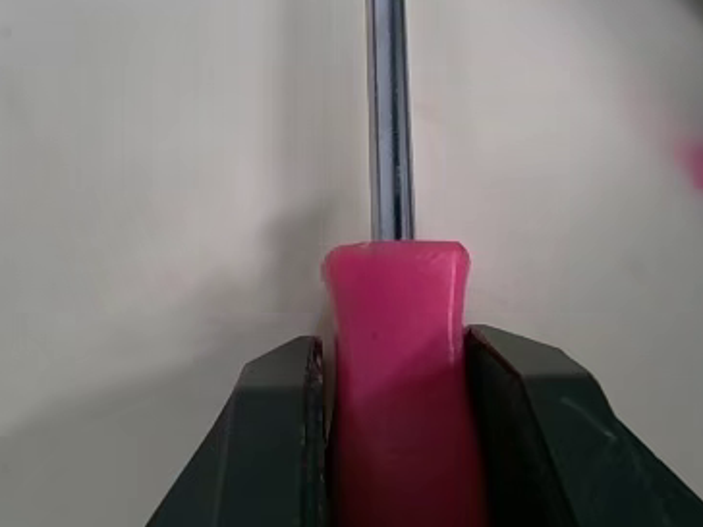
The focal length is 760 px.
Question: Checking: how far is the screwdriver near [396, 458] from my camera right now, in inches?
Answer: 3.2 inches

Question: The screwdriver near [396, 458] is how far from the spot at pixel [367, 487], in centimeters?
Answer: 0.4 centimeters

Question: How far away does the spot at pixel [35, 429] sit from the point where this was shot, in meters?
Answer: 0.095 meters

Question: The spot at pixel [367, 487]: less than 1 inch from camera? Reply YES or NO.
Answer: NO

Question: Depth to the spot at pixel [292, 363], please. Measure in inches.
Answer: 3.4 inches

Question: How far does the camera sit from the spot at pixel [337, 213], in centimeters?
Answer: 10.7 centimeters

